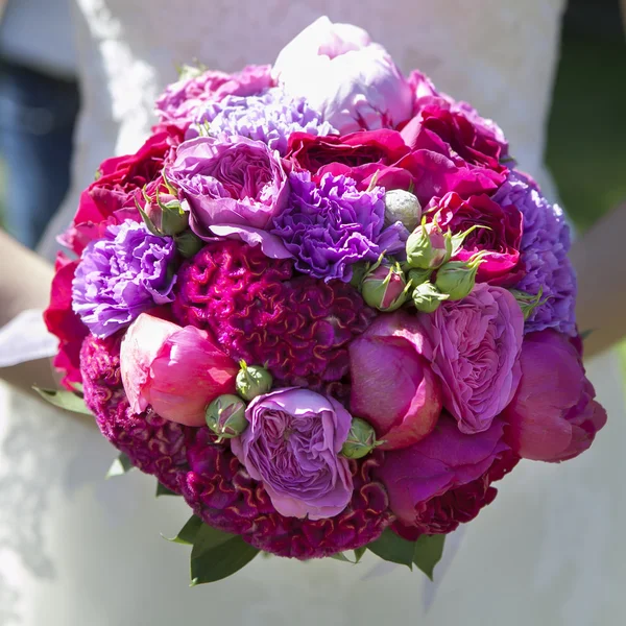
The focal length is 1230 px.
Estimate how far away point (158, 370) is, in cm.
53.8
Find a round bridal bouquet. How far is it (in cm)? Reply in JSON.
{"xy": [321, 310], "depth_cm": 54.6}
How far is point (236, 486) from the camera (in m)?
0.563
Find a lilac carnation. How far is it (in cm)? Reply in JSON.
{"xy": [544, 255], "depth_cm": 59.4}
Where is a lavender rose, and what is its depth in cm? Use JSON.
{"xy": [477, 354], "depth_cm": 55.0}
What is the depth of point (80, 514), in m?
0.796
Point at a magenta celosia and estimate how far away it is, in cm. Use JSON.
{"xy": [259, 515], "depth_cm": 56.8}
